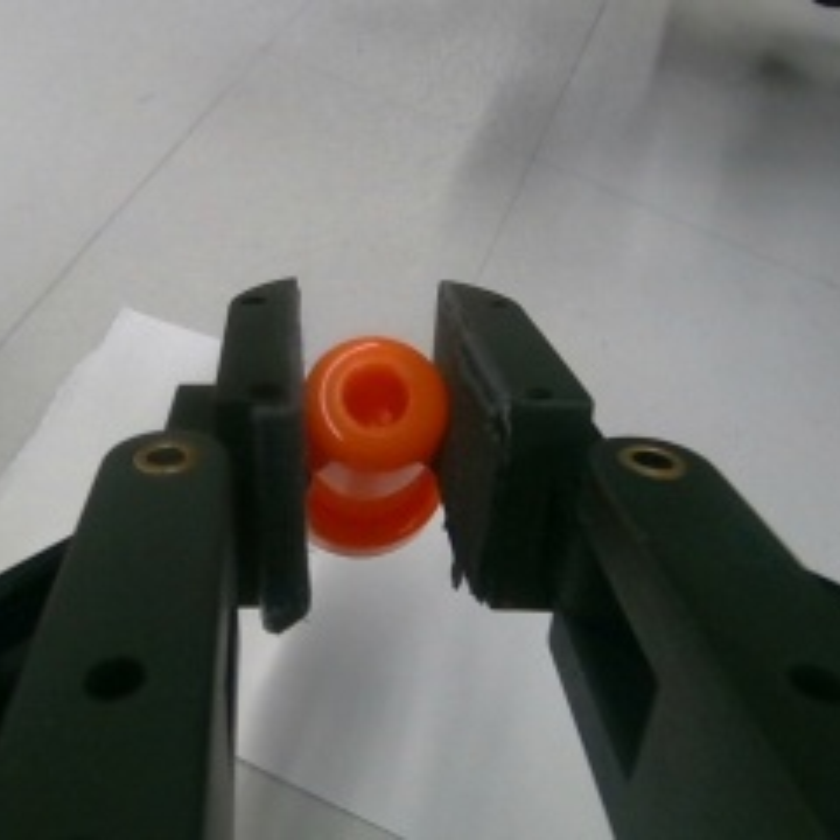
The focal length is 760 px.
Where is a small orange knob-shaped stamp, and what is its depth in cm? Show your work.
Pixel: (372, 386)
Edges: (376, 337), (376, 551)
Apparent span = 551 - 337 = 214 px
Physical span: about 2.9 cm
Depth = focal length * physical span / apparent span = 760 * 2.9 / 214 = 10.3 cm
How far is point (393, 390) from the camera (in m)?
0.100
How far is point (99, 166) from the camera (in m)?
0.204
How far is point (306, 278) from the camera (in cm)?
19.4
